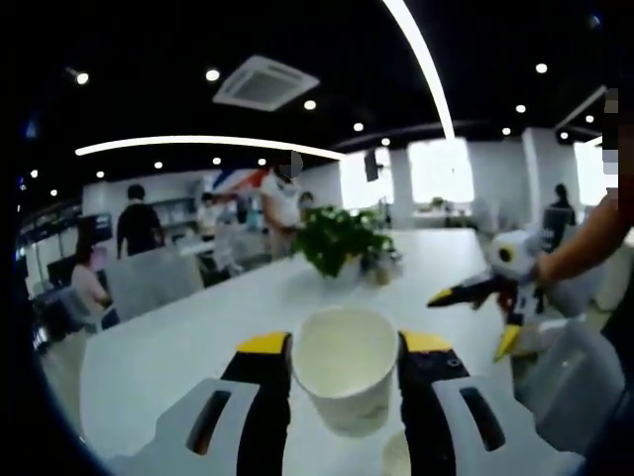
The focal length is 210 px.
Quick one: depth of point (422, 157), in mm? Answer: Looks like 4802 millimeters.
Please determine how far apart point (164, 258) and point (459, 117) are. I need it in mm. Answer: approx 5135 millimeters
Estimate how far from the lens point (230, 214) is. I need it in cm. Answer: Around 453.7 centimeters.
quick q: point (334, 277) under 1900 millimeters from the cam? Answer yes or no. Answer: yes
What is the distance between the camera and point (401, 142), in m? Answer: Looks like 4.995 meters.
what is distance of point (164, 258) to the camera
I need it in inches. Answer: It's 30.2 inches away.
